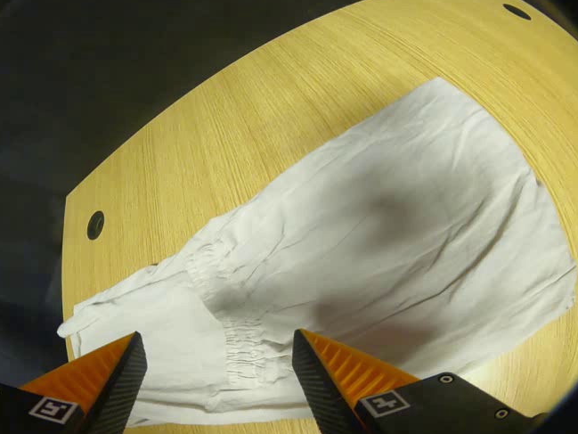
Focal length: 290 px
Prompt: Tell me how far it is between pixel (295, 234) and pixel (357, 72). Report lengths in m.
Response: 0.233m

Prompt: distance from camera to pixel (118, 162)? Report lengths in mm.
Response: 427mm

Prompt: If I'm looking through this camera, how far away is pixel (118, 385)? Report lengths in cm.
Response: 8.0cm

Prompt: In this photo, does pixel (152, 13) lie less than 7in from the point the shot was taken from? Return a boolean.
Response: False

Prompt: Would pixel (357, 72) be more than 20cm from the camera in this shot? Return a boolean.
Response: True

